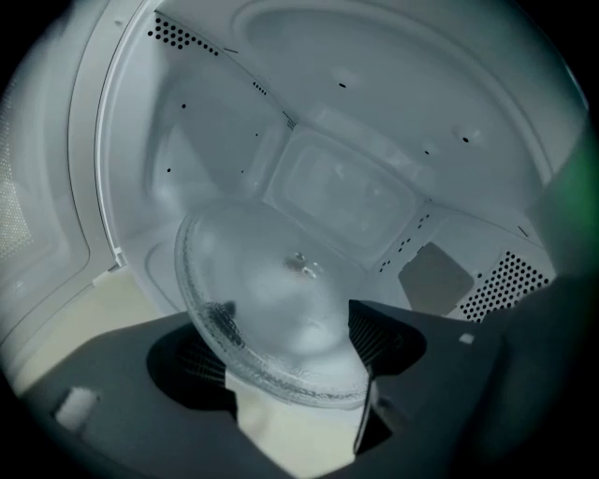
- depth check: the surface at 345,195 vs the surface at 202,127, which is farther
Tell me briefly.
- The surface at 345,195 lies farther out.
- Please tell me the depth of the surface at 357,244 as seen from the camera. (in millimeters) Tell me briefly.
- Close to 272 mm.
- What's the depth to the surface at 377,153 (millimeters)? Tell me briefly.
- That's 179 mm.
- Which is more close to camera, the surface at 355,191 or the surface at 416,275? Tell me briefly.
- The surface at 416,275 is closer.
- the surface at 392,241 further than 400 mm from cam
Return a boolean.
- False
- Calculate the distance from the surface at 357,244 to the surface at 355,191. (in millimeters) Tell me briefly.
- Close to 105 mm.
